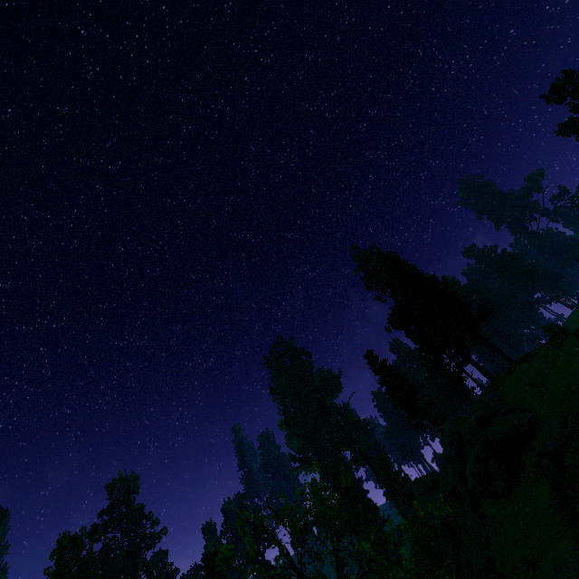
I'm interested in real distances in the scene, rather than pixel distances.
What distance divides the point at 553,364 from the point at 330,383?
5633cm

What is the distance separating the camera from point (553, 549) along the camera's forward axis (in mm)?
14758

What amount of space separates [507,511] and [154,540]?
286 ft

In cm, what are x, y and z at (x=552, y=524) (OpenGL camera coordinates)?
(1377, -1230, -1516)

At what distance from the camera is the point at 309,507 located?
777 centimetres

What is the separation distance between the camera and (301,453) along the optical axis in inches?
3066

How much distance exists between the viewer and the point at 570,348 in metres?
18.0

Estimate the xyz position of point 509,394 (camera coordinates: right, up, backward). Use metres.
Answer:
(15.47, -7.40, -20.33)

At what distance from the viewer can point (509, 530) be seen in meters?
18.6

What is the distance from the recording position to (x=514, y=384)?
2033 centimetres

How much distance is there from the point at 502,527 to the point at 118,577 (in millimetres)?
85713

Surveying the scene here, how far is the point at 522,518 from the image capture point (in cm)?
1727

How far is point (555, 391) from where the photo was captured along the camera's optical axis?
17047 millimetres

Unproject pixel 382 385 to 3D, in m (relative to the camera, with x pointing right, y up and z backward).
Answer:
(13.42, -13.95, -41.91)

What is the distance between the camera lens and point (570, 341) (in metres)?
18.5
